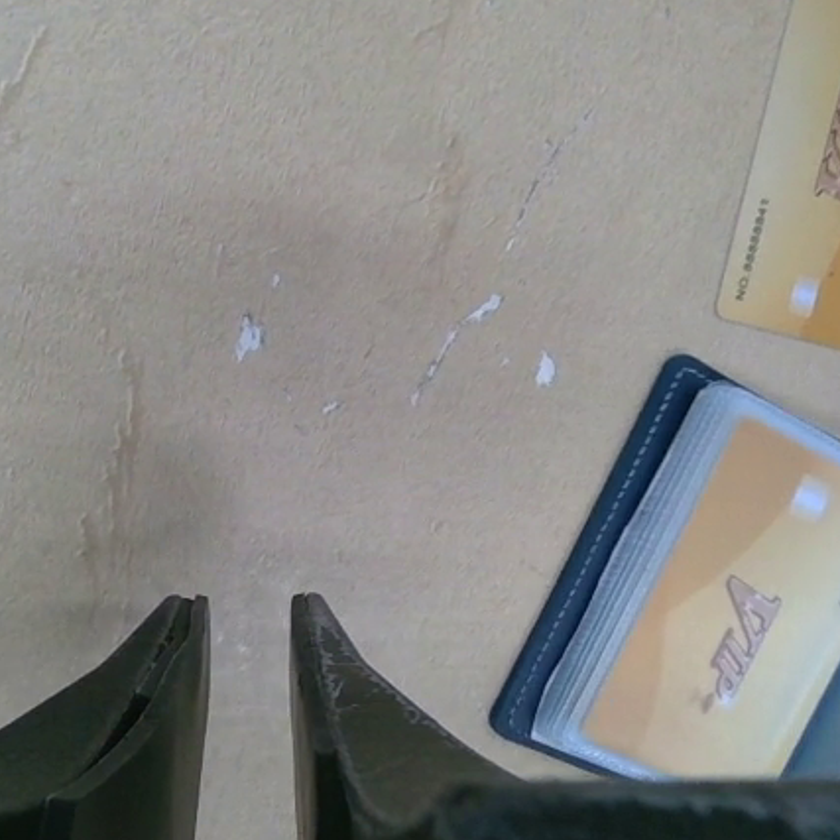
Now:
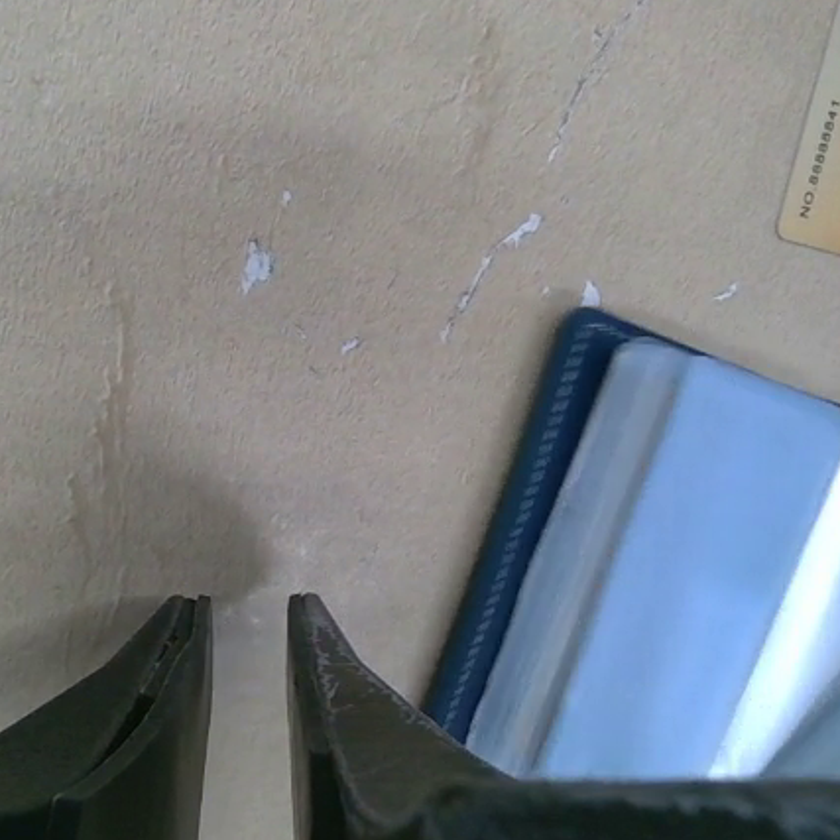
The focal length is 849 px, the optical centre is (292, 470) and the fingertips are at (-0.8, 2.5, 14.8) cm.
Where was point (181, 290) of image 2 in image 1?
[184, 357]
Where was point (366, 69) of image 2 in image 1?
[347, 173]
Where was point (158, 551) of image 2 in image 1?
[158, 584]
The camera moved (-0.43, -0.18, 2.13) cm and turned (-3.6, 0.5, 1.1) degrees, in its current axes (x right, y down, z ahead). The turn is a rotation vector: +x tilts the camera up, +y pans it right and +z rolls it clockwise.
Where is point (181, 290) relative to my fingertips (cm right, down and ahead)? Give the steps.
Match in image 1: (184, 357)
Lens distortion: small
With the camera's turn undone = (184, 357) rotated by (3.6, -0.5, -1.1) degrees = (173, 304)
Disparity in y = 304 - 290 = 14 px
Pixels from centre = 304 - 470 = -166 px
Depth = (focal length · move down - pixels from centre · move ahead) / disparity = (849 · (-0.18) - (-166) · 2.13) / 14 = (-152.82 - (-353.58)) / 14 = 200.76 / 14 = 14.3 cm
Right of the camera = (x - centre x) · depth / focal length = (181 - 292) · 14.3 / 849 = -1.9 cm
Down from the camera = (y - centre y) · depth / focal length = (290 - 470) · 14.3 / 849 = -3.0 cm
From the fingertips = (right, down, depth) - fingertips = (-1.9, -3.0, 14.3) - (-0.8, 2.5, 14.8) = (-1.1, -5.5, -0.5) cm
If I closed now, would that point be between the fingertips? no
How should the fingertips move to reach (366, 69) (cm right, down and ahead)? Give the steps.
Match in image 1: (347, 173)
Lens distortion: small
With the camera's turn undone = (347, 173) rotated by (3.6, -0.5, -1.1) degrees = (334, 111)
Disparity in y = 111 - 69 = 42 px
Pixels from centre = 111 - 470 = -359 px
Depth = (focal length · move down - pixels from centre · move ahead) / disparity = (849 · (-0.18) - (-359) · 2.13) / 42 = (-152.82 - (-764.67)) / 42 = 611.85 / 42 = 14.6 cm
Right of the camera = (x - centre x) · depth / focal length = (366 - 292) · 14.6 / 849 = 1.3 cm
Down from the camera = (y - centre y) · depth / focal length = (69 - 470) · 14.6 / 849 = -6.9 cm
From the fingertips = (right, down, depth) - fingertips = (1.3, -6.9, 14.6) - (-0.8, 2.5, 14.8) = (2.1, -9.4, -0.2) cm
If I closed now, would that point be between the fingertips? no
